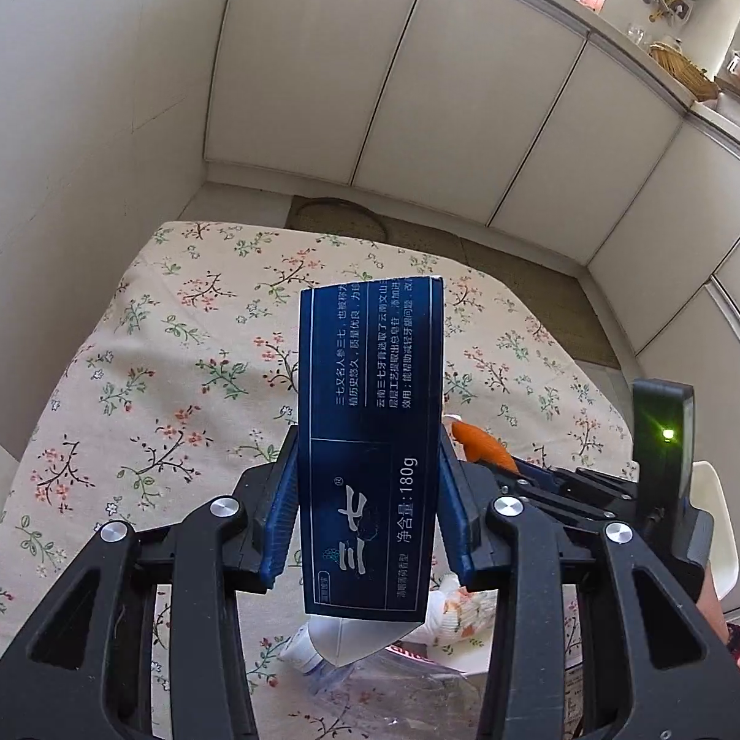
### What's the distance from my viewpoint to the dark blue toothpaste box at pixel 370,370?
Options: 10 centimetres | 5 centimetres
10 centimetres

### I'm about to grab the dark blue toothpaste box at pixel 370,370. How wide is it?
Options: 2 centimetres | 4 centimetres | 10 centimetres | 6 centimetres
4 centimetres

